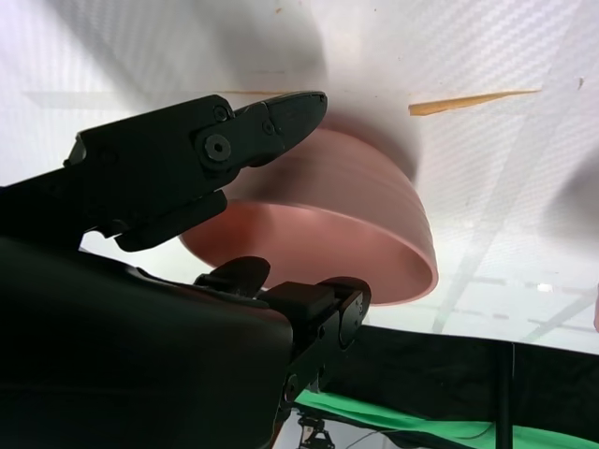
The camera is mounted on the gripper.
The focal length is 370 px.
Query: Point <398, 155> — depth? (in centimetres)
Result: 18.1
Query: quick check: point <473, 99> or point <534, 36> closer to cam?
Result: point <534, 36>
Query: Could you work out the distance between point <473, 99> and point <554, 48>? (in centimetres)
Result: 3.0
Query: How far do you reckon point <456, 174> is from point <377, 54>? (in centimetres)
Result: 8.1
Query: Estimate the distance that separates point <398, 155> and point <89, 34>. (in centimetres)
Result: 14.4
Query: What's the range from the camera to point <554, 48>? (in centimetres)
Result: 11.9
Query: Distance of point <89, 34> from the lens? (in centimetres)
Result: 14.8
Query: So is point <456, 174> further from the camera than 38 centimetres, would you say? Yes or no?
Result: no
